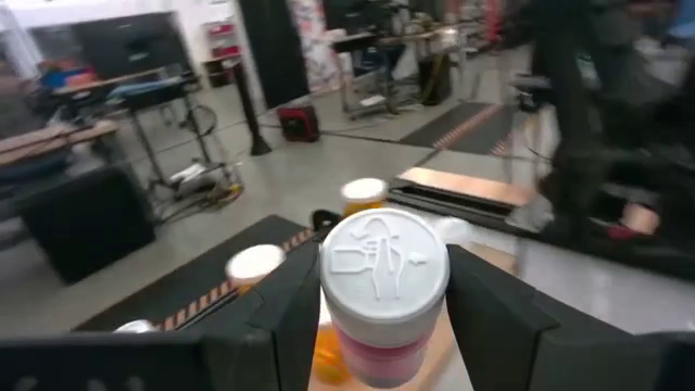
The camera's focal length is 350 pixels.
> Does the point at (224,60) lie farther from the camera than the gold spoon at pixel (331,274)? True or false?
No gold spoon visible
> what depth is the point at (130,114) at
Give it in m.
Approximately 2.88 m
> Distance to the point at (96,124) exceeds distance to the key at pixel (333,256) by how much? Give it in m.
Not in frame
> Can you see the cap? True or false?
True
